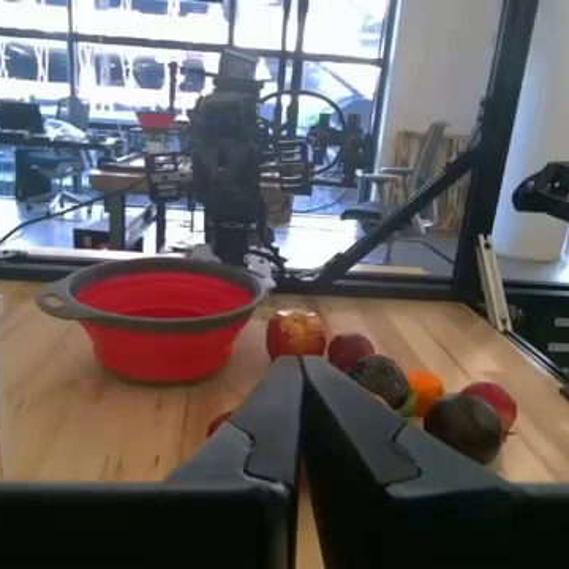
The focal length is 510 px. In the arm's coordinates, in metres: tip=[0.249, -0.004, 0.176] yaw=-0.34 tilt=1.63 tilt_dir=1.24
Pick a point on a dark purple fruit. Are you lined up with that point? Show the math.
Dark purple fruit: pixel (376, 372)
Spot straight below the gripper: below the image
Offset right in the image ≈ 0.095 m
Offset up in the image ≈ 0.299 m
Image right, in the arm's axes = (cos(yaw), sin(yaw)) = (cos(-0.34), sin(-0.34)) = (0.943, -0.333)
Image up, in the arm's axes = (-sin(yaw), cos(yaw)) = (0.333, 0.943)
Move = offset right · image right + offset up · image up = 0.095 · (0.943, -0.333) + 0.299 · (0.333, 0.943) = (0.189, 0.250) m
Goal = tip + move = (0.249, -0.004) + (0.189, 0.250) = (0.438, 0.246) m
Distance to move = √(0.189² + 0.250²) = 0.313 m
Lined up (within 0.02 m)? 0.313 ≥ 0.02, so no
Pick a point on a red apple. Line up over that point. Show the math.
Red apple: pixel (486, 389)
Spot straight below the gripper: below the image
Offset right in the image ≈ 0.193 m
Offset up in the image ≈ 0.303 m
Image right, in the arm's axes = (cos(yaw), sin(yaw)) = (cos(-0.34), sin(-0.34)) = (0.943, -0.333)
Image up, in the arm's axes = (-sin(yaw), cos(yaw)) = (0.333, 0.943)
Move = offset right · image right + offset up · image up = 0.193 · (0.943, -0.333) + 0.303 · (0.333, 0.943) = (0.283, 0.221) m
Goal = tip + move = (0.249, -0.004) + (0.283, 0.221) = (0.532, 0.217) m
Distance to move = √(0.283² + 0.221²) = 0.359 m
Already lined up (within 0.02 m)? 0.359 ≥ 0.02, so no
